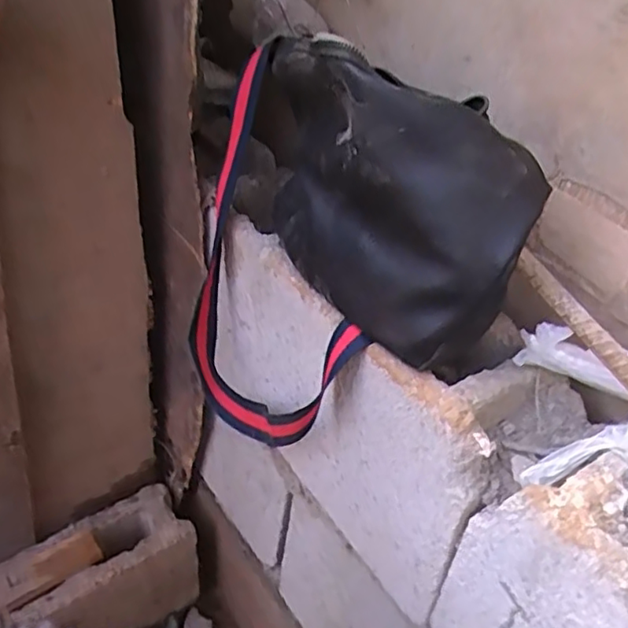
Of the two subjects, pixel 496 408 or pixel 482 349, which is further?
pixel 482 349

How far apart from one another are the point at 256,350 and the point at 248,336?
18 mm

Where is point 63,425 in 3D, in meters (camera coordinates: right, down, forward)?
(-0.285, 0.127, 0.704)

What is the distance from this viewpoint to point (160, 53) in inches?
19.50

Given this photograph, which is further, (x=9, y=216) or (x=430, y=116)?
(x=9, y=216)

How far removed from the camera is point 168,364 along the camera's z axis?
710 mm

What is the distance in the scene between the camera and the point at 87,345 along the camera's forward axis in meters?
0.66

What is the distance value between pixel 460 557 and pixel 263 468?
294mm

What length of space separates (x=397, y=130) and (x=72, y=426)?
54.5cm

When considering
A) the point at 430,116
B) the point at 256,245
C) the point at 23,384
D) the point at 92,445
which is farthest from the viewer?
the point at 92,445

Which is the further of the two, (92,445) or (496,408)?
(92,445)

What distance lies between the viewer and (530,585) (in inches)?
13.68

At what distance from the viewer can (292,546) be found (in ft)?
2.11

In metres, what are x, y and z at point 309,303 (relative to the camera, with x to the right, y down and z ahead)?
(-0.003, -0.008, 0.458)

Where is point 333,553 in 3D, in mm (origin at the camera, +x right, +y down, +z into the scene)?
(18, 220, 568)

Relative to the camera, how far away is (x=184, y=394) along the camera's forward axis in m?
0.73

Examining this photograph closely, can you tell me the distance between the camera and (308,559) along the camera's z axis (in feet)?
2.04

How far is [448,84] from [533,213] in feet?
0.55

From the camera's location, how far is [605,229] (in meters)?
0.40

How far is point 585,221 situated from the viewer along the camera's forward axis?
0.40 m

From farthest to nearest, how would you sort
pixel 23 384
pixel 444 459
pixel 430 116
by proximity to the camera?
pixel 23 384, pixel 444 459, pixel 430 116

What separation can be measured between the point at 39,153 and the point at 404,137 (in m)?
0.32

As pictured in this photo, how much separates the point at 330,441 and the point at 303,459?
0.06m
